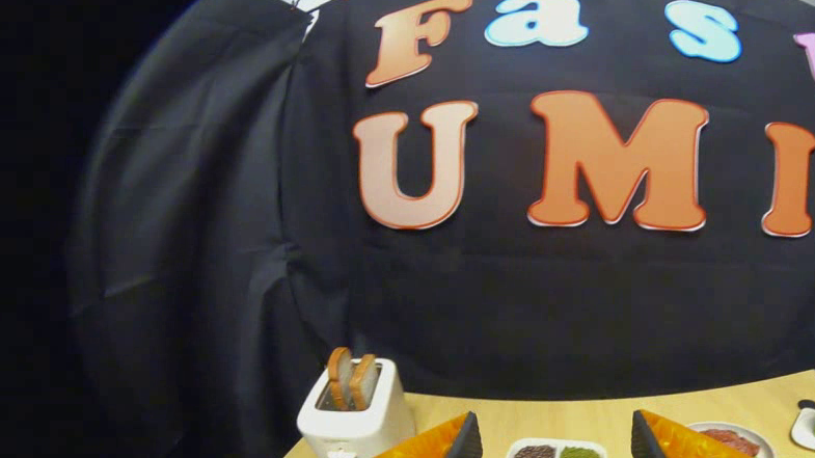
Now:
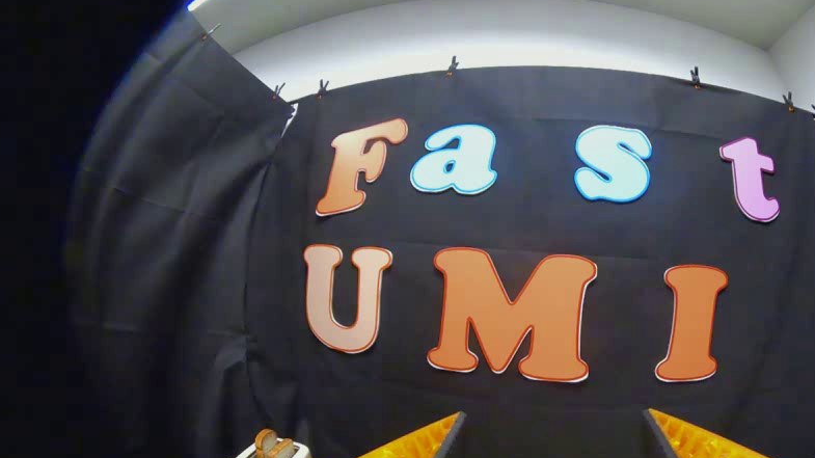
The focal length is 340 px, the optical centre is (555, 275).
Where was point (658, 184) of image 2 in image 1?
[748, 53]
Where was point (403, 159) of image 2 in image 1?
[472, 23]
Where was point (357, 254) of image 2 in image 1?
[429, 113]
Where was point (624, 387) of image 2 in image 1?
[734, 240]
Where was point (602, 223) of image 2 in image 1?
[704, 77]
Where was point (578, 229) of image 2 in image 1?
[683, 79]
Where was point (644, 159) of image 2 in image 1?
[732, 31]
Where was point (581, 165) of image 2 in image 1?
[675, 28]
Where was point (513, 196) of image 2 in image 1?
[609, 49]
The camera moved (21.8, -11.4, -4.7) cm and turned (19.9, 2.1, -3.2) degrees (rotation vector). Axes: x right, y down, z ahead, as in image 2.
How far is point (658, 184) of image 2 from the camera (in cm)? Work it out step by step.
Match in image 1: (748, 53)
Lens distortion: too large to triangulate
Depth ≈ 77.9 cm
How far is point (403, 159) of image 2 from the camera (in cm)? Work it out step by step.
Match in image 1: (472, 23)
Lens distortion: too large to triangulate
Depth ≈ 79.0 cm
